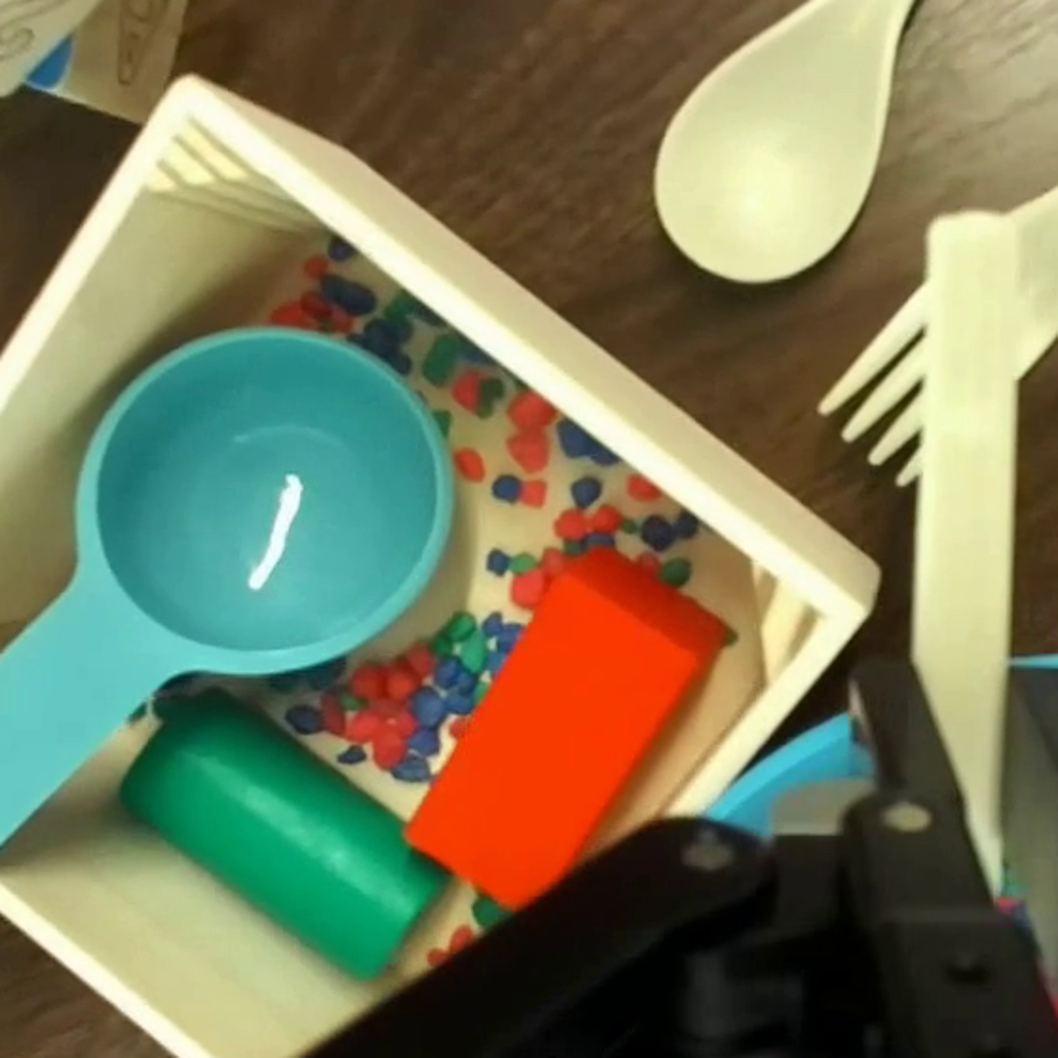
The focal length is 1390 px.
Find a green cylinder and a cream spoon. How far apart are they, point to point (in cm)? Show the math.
Green cylinder: pixel (287, 834), depth: about 25.9 cm
Cream spoon: pixel (971, 420), depth: about 16.4 cm
Offset in the image plane: about 12.7 cm
Depth offset = 25.9 - 16.4 = 9.5 cm
Total distance = sqrt(offset in the image plane^2 + depth offset^2) = sqrt(12.7^2 + 9.5^2) = 15.9 cm
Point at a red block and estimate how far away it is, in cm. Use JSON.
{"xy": [563, 743], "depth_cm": 24.1}
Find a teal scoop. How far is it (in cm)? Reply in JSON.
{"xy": [268, 496], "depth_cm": 25.1}
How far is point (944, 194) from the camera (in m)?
0.26
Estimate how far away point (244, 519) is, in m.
0.25
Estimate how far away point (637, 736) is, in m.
0.24
